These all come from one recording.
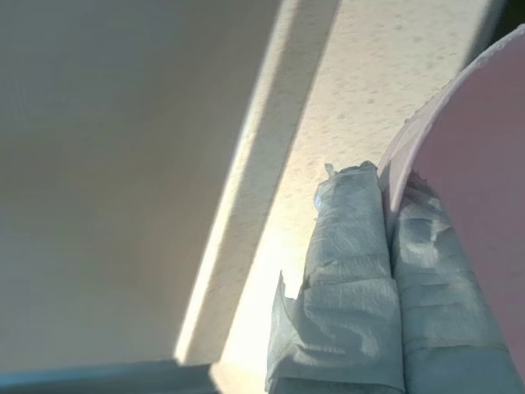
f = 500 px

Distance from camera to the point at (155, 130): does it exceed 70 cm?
No
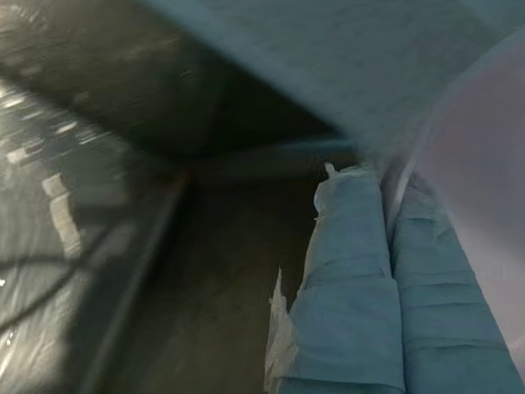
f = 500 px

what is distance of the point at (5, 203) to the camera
39.6 cm
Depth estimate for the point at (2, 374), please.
39.5 cm
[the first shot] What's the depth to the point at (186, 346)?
51.7 cm
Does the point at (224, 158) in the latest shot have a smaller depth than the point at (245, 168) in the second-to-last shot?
Yes
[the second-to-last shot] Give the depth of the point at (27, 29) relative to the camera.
36.9 cm
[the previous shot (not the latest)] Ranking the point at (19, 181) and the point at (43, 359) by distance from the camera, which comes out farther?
The point at (43, 359)
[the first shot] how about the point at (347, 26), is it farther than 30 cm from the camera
Yes
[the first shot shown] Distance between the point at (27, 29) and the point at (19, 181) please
11.0 cm
